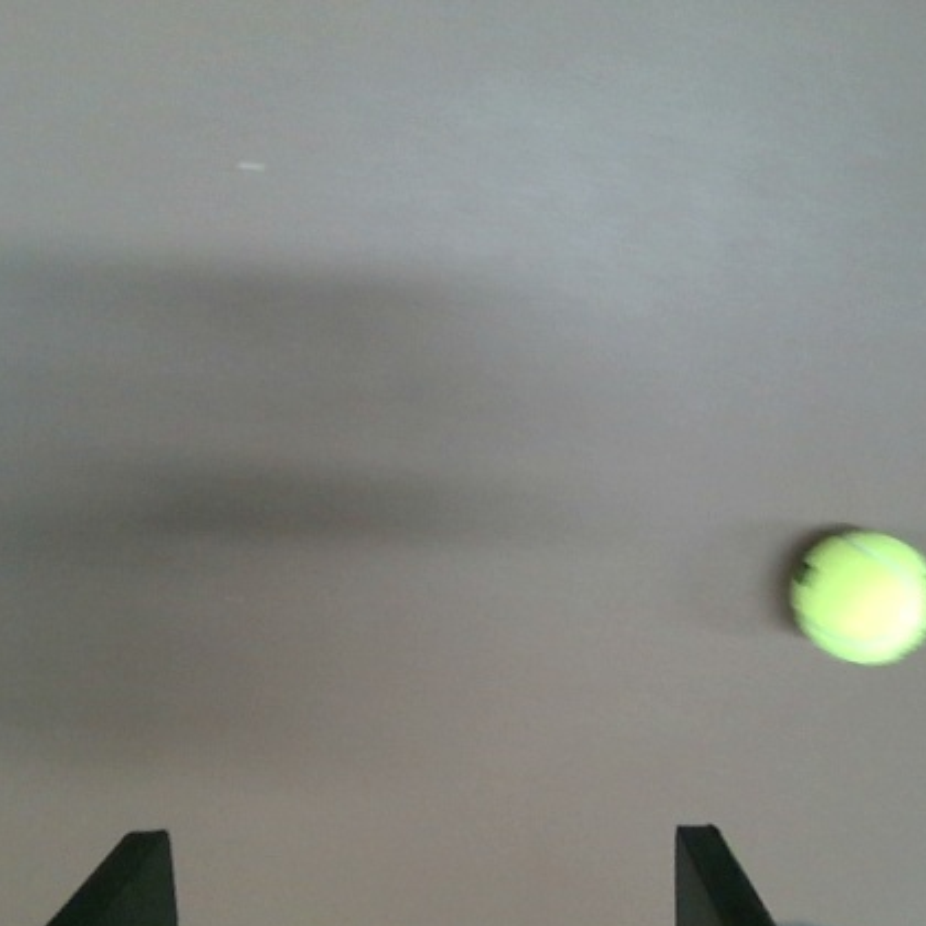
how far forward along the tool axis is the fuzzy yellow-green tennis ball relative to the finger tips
Around 26.1 cm to go.
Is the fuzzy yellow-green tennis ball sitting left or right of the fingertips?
It's right for the fuzzy yellow-green tennis ball.
